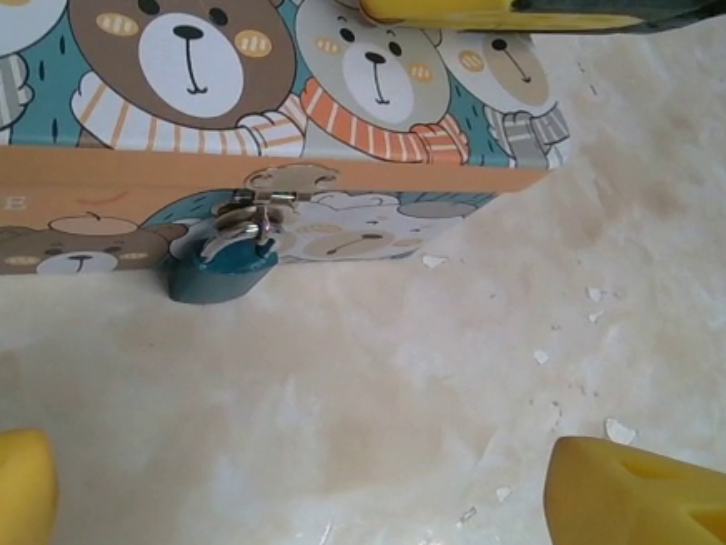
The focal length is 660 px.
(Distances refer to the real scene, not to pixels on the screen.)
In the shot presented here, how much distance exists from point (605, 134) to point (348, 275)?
0.181 metres

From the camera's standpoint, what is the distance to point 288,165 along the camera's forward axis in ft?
0.453

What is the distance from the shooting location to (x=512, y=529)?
21.9 cm

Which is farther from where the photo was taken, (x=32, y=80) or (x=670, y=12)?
(x=670, y=12)

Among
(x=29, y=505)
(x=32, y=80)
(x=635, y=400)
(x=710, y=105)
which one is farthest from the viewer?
(x=710, y=105)

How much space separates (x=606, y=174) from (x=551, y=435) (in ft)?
0.457

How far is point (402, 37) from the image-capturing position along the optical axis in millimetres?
168

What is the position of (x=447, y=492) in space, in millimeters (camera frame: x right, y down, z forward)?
(26, 68, 212)

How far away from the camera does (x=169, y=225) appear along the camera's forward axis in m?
0.156

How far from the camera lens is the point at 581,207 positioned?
0.301m

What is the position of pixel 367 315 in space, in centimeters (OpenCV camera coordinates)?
(0.1, 1.4, 22.0)

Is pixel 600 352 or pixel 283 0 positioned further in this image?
pixel 600 352

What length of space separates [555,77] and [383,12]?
20.7 centimetres

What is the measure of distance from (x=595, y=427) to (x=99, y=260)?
0.615 ft

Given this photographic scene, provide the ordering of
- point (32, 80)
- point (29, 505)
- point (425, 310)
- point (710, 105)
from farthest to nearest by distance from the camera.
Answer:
point (710, 105) > point (425, 310) > point (32, 80) > point (29, 505)

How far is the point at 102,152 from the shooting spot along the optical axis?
0.114m

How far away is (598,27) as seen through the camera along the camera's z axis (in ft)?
0.495

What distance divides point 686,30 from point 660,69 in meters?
0.063

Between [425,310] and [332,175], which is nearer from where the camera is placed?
[332,175]

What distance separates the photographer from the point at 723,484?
82mm

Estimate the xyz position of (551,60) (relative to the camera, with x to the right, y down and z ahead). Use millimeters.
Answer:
(95, -107, 335)

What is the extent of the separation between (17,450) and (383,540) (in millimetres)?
136

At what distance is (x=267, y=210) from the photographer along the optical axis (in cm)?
15.6
